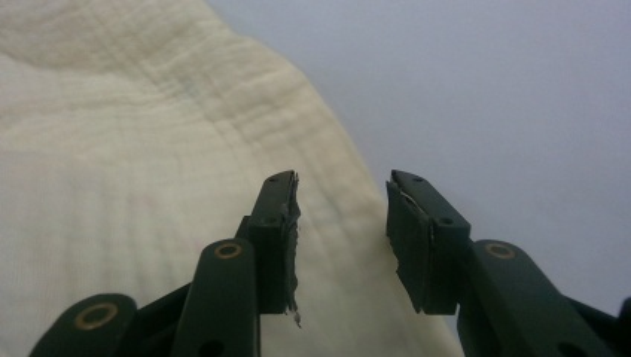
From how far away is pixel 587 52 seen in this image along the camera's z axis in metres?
0.159

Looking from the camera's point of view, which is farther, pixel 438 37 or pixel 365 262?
pixel 438 37

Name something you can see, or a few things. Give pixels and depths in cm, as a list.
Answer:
- ribbed cream fabric (140, 149): 12.7 cm

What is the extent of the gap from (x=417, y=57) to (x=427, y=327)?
124mm

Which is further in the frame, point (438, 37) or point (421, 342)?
point (438, 37)

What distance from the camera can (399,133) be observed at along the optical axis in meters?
0.137

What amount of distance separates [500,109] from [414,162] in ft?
0.166

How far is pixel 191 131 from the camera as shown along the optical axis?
134 mm

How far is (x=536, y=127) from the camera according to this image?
0.454ft

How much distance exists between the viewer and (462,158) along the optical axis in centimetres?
13.1

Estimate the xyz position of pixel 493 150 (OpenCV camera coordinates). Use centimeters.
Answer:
(7.4, -1.1, 13.3)

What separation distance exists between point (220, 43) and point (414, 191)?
120 mm

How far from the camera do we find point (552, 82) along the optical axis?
5.91 inches

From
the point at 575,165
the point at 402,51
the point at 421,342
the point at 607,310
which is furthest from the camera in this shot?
the point at 402,51

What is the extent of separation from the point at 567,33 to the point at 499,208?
115mm

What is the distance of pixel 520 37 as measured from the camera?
16.4 cm

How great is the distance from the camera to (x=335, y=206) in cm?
10.6

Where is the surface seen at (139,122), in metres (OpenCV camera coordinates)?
(-0.075, -0.024, 0.137)
